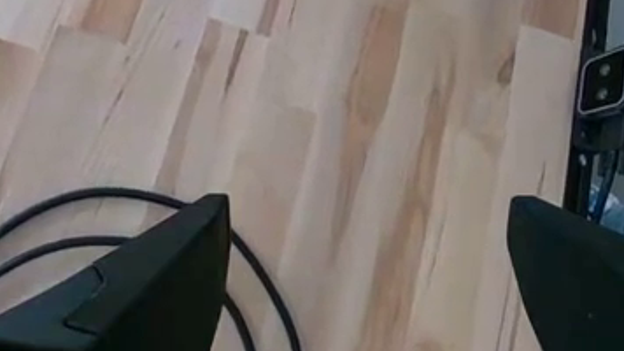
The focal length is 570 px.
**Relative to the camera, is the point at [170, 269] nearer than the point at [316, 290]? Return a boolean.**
true

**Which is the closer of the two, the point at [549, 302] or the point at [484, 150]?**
the point at [549, 302]

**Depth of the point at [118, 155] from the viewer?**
35.0 centimeters

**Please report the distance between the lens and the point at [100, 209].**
34.4 centimeters

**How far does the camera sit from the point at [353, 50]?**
38.9 centimeters

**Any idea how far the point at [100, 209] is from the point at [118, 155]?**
3.4 centimeters

